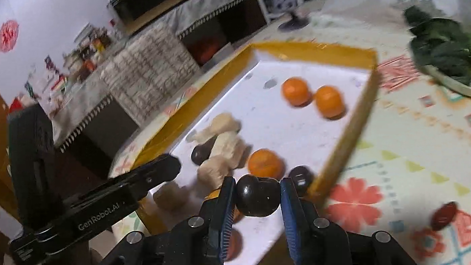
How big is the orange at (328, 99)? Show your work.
True span ≈ 3.7 cm
Edges: (324, 85), (334, 117)
Span in the image = √((334 − 324)² + (117 − 85)²) = 34 px
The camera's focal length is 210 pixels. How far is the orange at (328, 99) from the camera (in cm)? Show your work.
Depth = focal length × true span / span in the image = 210 × 3.7 / 34 = 22.9 cm
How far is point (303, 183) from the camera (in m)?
0.171
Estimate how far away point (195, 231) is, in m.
0.071
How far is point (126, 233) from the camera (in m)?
0.226
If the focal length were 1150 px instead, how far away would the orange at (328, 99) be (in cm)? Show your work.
Depth = focal length × true span / span in the image = 1150 × 3.7 / 34 = 125.1 cm
